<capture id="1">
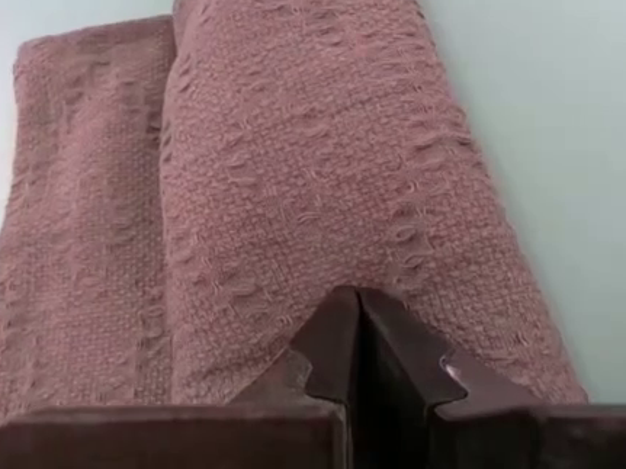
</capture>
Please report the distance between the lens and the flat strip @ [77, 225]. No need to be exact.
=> Looks like 152 mm.
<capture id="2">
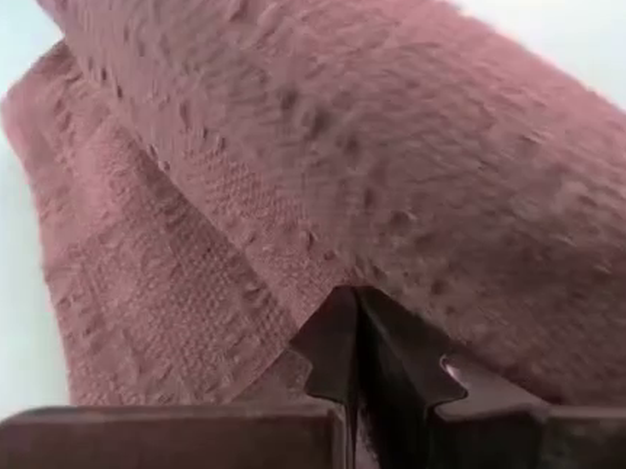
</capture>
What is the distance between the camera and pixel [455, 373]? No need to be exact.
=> Approximately 66 mm.
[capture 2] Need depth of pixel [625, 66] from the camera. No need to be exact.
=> It's roughly 133 mm from the lens.
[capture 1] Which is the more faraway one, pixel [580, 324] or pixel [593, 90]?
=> That's pixel [593, 90].
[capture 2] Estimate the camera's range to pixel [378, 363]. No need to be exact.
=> It's about 84 mm away.
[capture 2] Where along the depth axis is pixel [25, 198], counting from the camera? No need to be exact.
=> Maybe 162 mm.
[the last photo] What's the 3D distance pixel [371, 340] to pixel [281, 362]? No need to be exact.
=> Just about 23 mm.
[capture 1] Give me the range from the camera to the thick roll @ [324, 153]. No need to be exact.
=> 127 mm or so.
